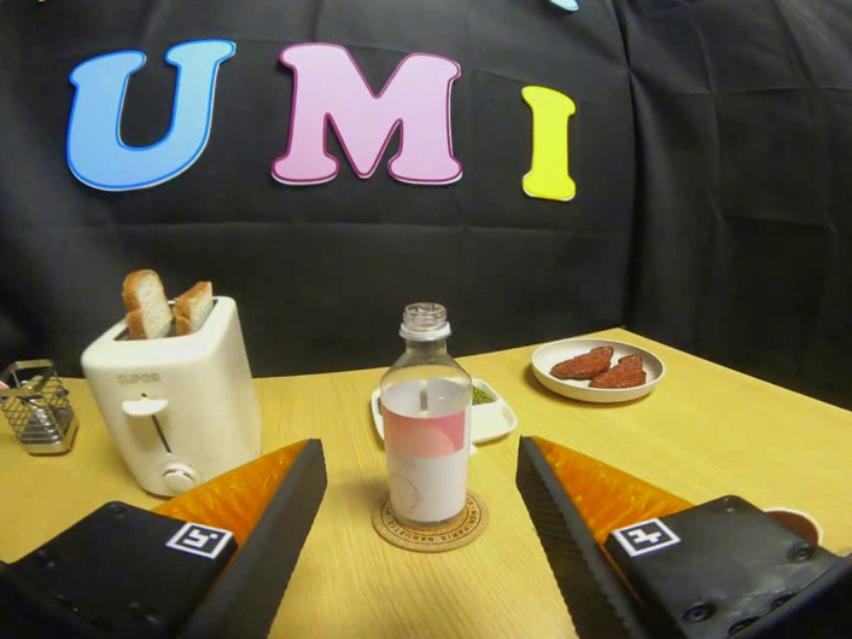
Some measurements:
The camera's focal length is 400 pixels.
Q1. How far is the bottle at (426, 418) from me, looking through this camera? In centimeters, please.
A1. About 20.8 centimeters

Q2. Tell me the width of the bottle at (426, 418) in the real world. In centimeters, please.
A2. About 5.0 centimeters

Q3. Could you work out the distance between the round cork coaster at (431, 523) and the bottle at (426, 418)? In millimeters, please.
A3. About 116 millimeters

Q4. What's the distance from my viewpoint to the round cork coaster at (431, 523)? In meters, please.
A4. About 0.235 meters

